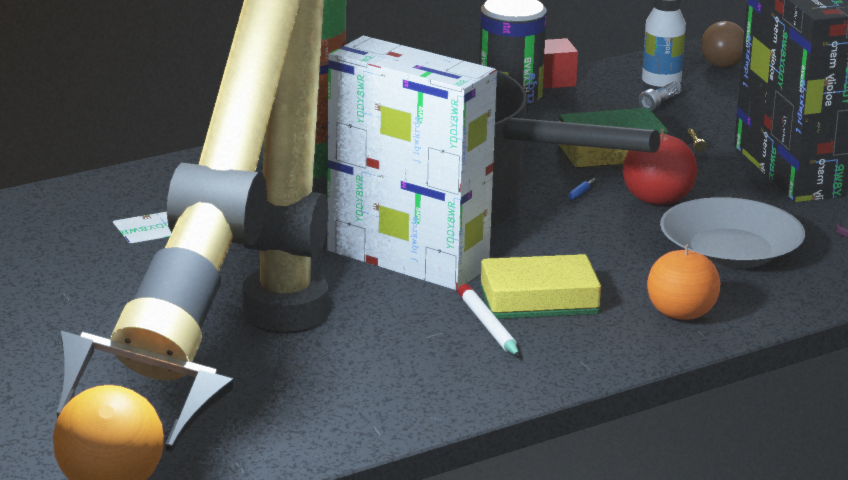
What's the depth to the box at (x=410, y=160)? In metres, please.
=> It's roughly 2.17 m from the lens.
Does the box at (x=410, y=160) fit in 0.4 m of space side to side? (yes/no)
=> Yes
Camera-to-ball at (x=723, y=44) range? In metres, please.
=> 2.70 m.
